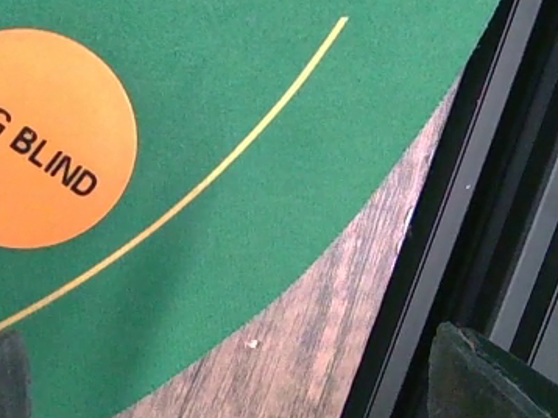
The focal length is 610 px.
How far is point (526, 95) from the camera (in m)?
0.179
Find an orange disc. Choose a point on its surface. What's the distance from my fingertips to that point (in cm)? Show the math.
Where the fingertips would meet: at (229, 366), depth ~ 9.5 cm
Orange disc: at (24, 122), depth ~ 13.4 cm
Ahead = object depth - fingertip depth = 13.4 - 9.5 = 3.9 cm
Right of the fingertips ~ -4.5 cm
Down from the fingertips ~ -3.9 cm
Distance = sqrt(ahead**2 + right**2 + down**2) = sqrt(3.9**2 + (-4.5)**2 + (-3.9)**2) = 7.1 cm
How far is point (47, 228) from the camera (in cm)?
13.9
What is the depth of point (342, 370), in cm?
17.0
